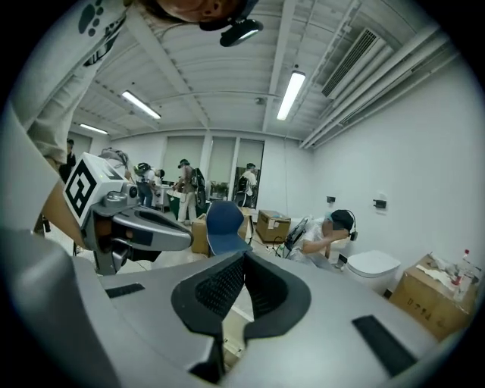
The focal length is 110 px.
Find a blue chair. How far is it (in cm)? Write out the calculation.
Pixel: (226, 222)
Opposite edges: (207, 231), (242, 223)
Span in the image = √((242 - 207)² + (231 - 223)²) = 36 px
Physical span ≈ 42.8 cm
Distance = focal length · physical span / span in the image = 110 · 42.8 / 36 = 130.8 cm
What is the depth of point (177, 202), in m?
2.864
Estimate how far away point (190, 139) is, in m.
3.659
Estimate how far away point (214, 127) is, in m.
3.235
